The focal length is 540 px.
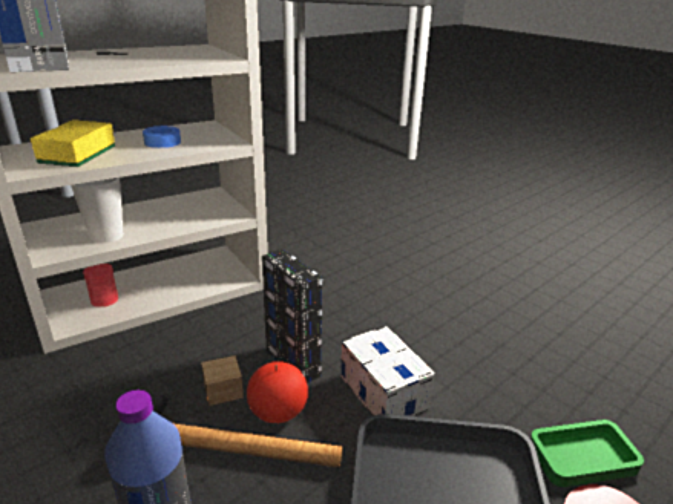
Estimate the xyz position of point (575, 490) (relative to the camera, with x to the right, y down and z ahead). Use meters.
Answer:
(0.287, 0.287, 0.636)

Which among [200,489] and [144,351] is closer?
[200,489]

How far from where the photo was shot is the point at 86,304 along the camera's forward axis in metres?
0.932

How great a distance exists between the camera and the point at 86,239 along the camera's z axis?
86.1cm

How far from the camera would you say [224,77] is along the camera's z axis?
91.6cm

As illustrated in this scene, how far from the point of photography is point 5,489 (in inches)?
24.81

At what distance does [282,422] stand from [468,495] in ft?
0.813

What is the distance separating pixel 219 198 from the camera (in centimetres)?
101.8

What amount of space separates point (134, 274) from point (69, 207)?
41.9 cm

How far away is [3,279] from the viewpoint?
1.026 metres

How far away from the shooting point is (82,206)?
819 mm

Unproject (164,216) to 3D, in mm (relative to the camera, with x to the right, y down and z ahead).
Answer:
(-295, -60, 942)

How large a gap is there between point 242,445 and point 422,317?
1.337 ft

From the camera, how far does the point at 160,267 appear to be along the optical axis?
1.046 meters

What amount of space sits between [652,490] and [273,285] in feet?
1.792

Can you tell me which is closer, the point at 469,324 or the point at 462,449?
the point at 462,449

